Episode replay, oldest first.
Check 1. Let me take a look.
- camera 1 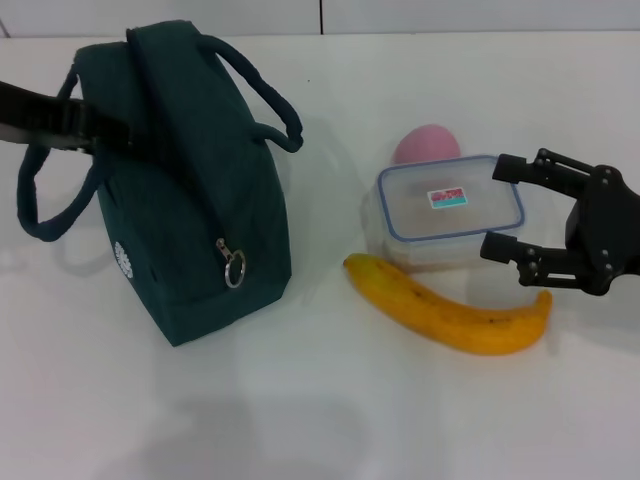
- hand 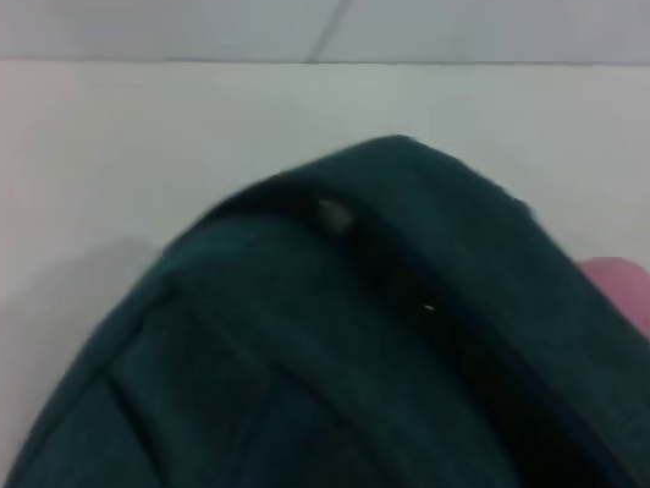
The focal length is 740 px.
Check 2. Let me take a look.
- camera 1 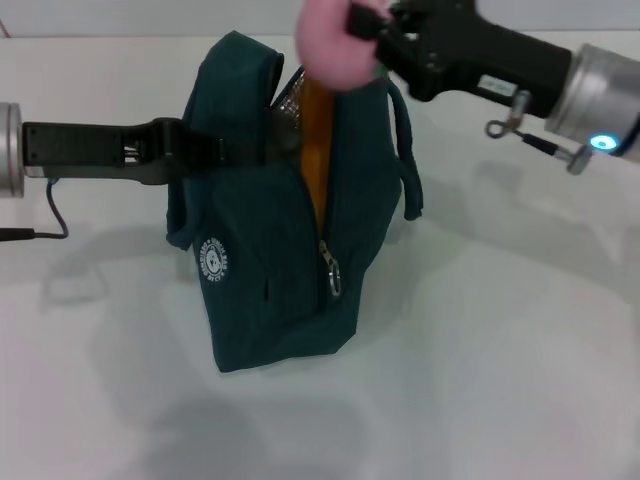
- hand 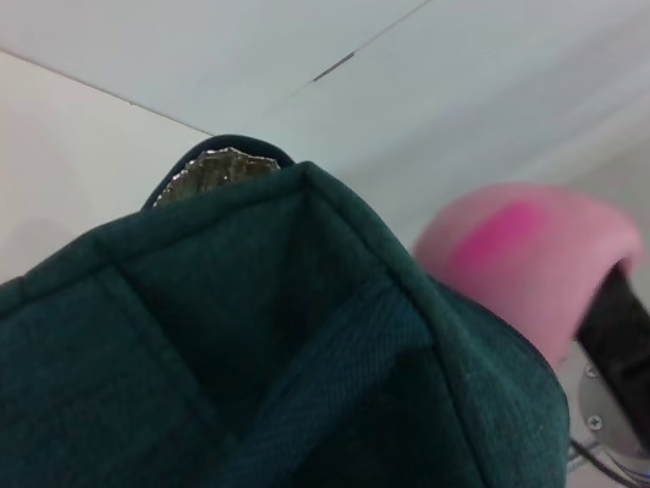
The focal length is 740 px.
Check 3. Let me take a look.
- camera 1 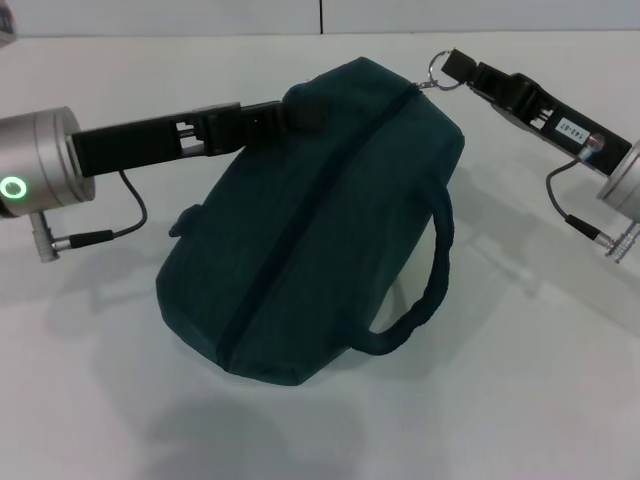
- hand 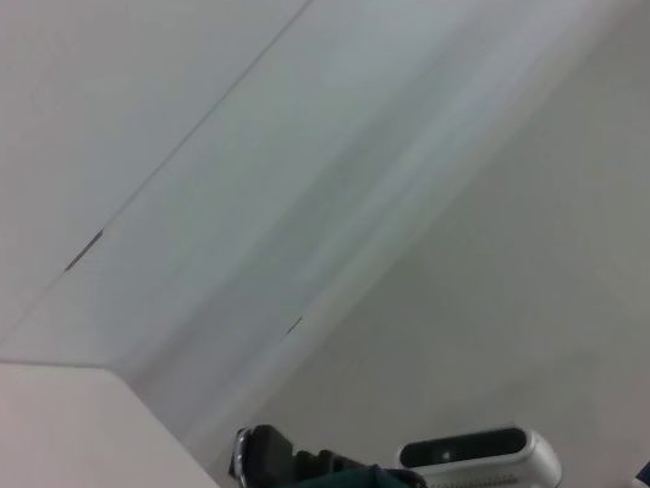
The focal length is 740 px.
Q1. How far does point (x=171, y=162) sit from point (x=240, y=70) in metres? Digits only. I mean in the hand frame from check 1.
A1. 0.085

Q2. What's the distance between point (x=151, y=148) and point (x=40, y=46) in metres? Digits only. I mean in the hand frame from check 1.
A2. 0.072

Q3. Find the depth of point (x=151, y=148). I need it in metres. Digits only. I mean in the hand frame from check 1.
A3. 0.375

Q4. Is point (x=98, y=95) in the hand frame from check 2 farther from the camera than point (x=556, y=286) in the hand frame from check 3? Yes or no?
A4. No

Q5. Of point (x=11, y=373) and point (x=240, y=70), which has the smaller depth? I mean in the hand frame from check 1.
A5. point (x=11, y=373)

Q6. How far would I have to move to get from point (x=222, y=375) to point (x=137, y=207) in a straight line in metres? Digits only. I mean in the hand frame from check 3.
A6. 0.581

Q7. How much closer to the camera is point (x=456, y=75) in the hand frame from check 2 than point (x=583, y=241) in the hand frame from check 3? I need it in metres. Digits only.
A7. 0.757

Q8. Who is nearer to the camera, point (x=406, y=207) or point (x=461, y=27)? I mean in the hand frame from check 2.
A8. point (x=461, y=27)

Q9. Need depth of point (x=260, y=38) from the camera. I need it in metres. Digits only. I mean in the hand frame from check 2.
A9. 0.538

